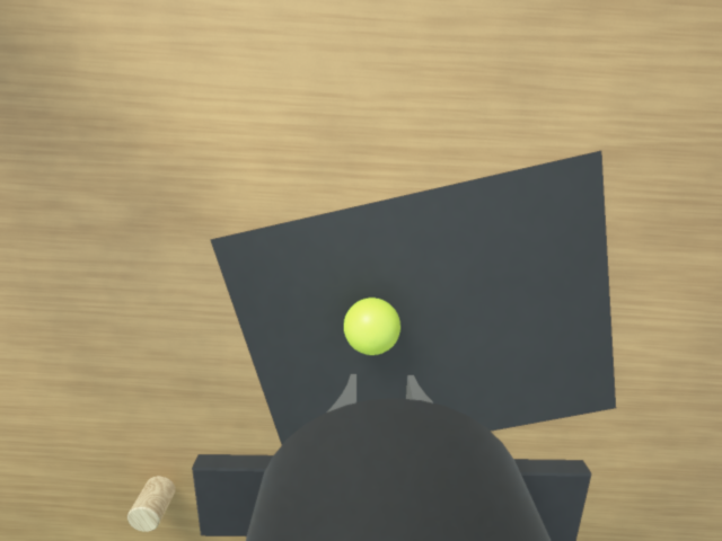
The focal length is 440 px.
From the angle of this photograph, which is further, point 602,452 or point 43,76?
point 602,452

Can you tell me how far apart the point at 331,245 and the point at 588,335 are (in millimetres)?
207

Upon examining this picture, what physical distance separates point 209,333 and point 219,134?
14.7cm

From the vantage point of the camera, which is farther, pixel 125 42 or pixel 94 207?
pixel 94 207

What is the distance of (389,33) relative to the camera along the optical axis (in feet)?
0.897

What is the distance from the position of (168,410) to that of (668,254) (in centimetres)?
40.1

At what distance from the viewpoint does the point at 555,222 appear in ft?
1.015

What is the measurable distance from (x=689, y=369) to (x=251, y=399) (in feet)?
1.141

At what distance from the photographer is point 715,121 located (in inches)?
11.37

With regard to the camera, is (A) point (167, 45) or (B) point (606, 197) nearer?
(A) point (167, 45)

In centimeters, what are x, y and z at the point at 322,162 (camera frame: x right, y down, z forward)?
(-2.6, -7.3, 29.9)

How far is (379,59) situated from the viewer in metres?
0.278

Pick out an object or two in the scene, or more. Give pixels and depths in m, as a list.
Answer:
- cylinder (151, 504): 0.356 m
- ball (371, 326): 0.294 m

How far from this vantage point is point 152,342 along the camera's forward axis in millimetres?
342

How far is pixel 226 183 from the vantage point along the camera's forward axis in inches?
11.94

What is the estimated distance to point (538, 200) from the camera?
30.5 centimetres

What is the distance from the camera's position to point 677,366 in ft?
1.137

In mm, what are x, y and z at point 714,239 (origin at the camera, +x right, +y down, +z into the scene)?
(251, -22, 314)
